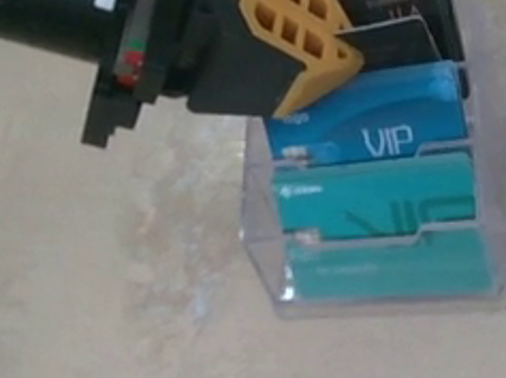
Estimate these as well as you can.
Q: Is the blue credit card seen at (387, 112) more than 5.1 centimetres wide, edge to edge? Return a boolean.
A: False
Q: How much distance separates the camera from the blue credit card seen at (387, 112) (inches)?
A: About 13.4 inches.
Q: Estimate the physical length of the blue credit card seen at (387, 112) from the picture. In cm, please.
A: About 8.3 centimetres.
